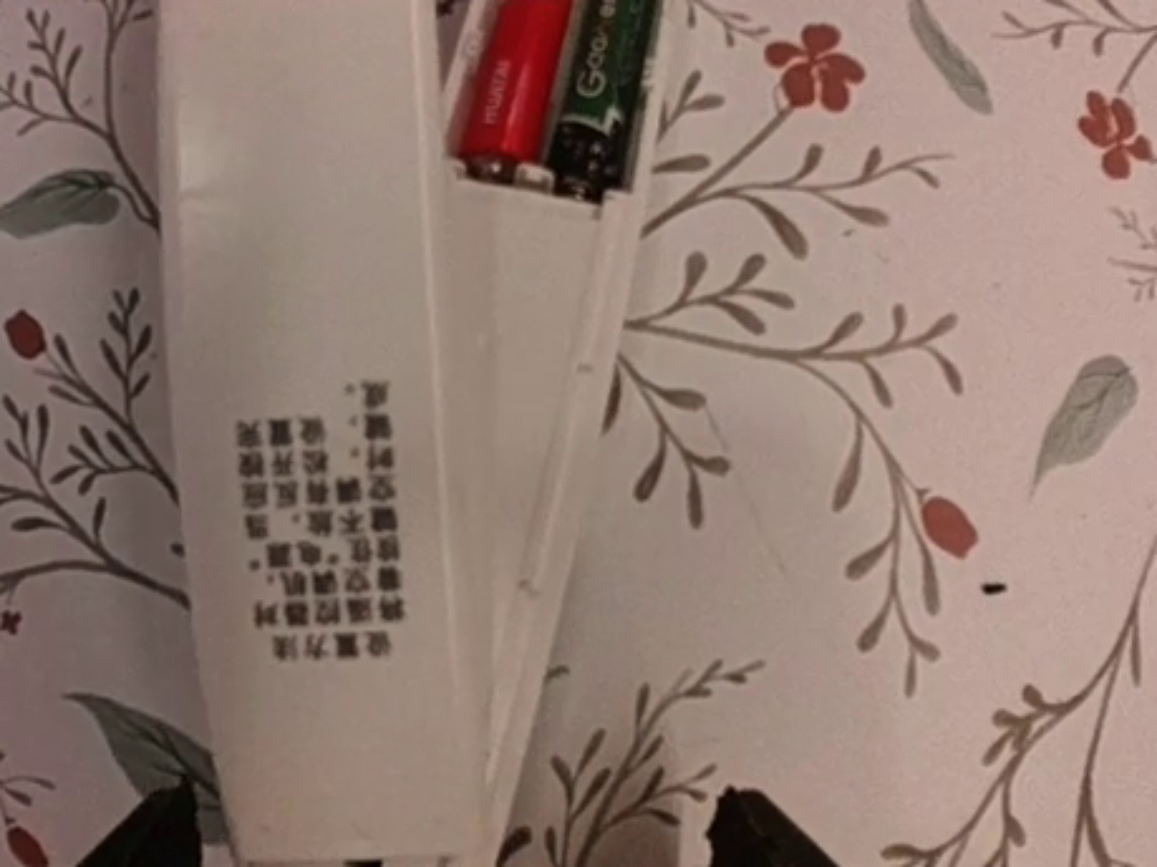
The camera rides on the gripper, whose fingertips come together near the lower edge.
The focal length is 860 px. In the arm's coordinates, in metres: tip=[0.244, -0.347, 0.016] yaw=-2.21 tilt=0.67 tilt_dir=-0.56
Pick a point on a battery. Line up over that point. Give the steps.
Battery: at (507, 112)
Going straight down, the gripper lands at: (456, 836)
Gap right in the image ≈ 0.007 m
Gap up in the image ≈ 0.093 m
Image right, in the arm's axes = (cos(yaw), sin(yaw)) = (cos(-2.21), sin(-2.21)) = (-0.597, -0.803)
Image up, in the arm's axes = (-sin(yaw), cos(yaw)) = (0.803, -0.597)
Move = gap right * image right + gap up * image up = 0.007 * (-0.597, -0.803) + 0.093 * (0.803, -0.597) = (0.071, -0.061) m
New position = tip + move = (0.244, -0.347) + (0.071, -0.061) = (0.315, -0.408) m
Length of the move = sqrt(0.071^2 + (-0.061)^2) = 0.094 m
Already lined up (within 0.02 m)? 0.094 >= 0.02, so no
